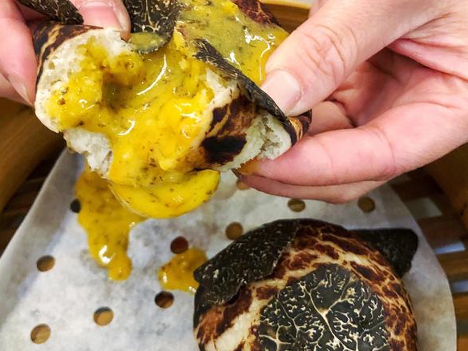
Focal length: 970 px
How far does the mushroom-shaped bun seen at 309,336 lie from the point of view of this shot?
31.4 centimetres
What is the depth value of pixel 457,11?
32.4 centimetres
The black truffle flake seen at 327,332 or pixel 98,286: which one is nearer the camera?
The black truffle flake seen at 327,332
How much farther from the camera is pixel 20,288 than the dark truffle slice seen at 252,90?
11.2 centimetres
